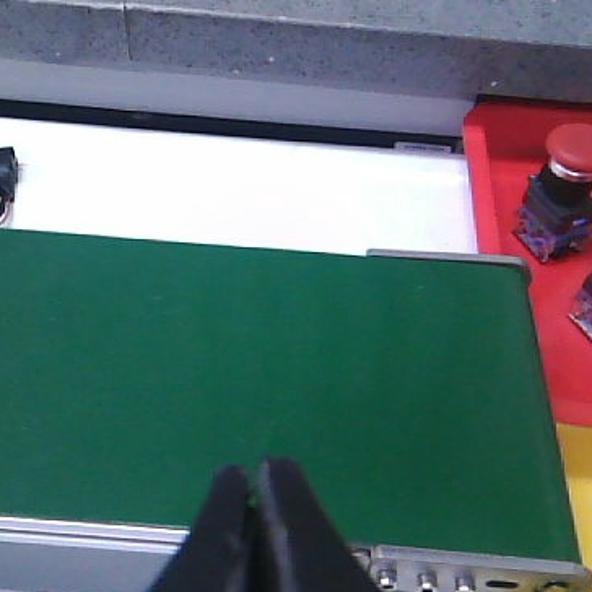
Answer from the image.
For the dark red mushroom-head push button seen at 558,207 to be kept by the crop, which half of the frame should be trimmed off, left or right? Left
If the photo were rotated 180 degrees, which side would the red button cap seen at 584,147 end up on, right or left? Left
